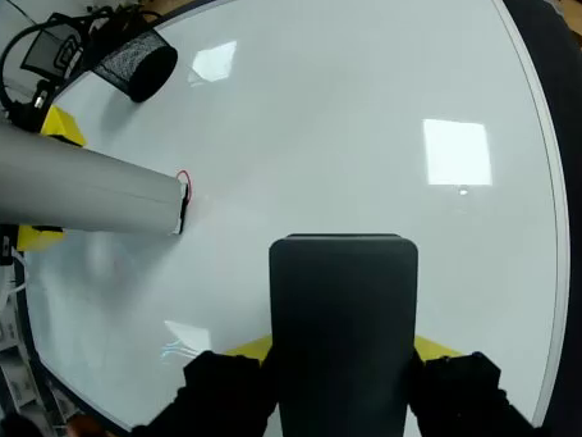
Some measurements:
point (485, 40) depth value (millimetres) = 176
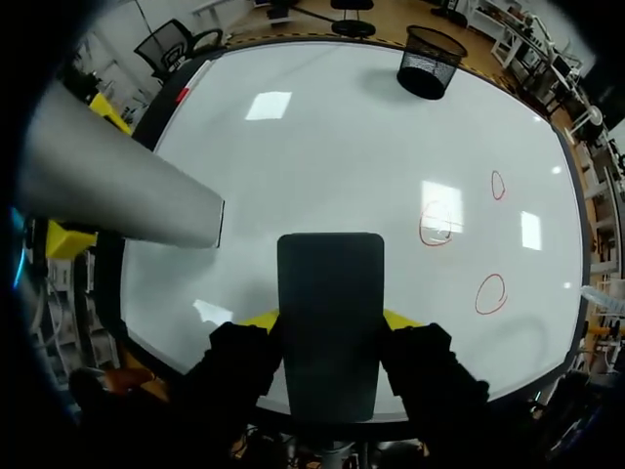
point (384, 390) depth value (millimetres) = 168
